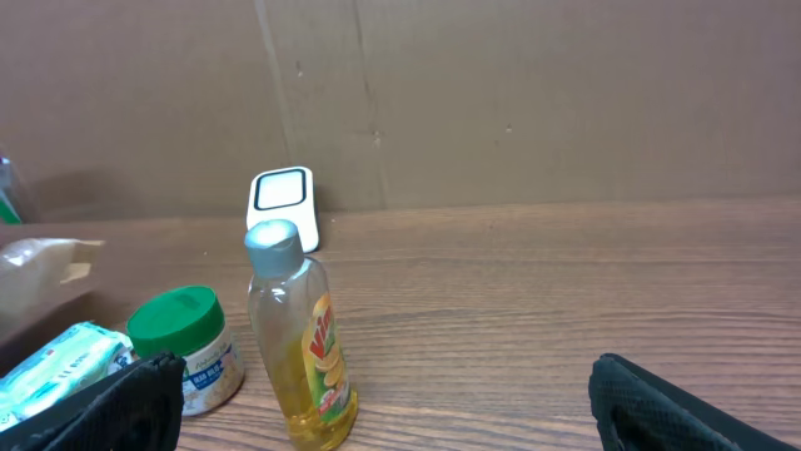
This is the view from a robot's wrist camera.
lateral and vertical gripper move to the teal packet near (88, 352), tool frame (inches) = left: 9.5, down: 5.9
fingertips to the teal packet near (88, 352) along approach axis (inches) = 6.7
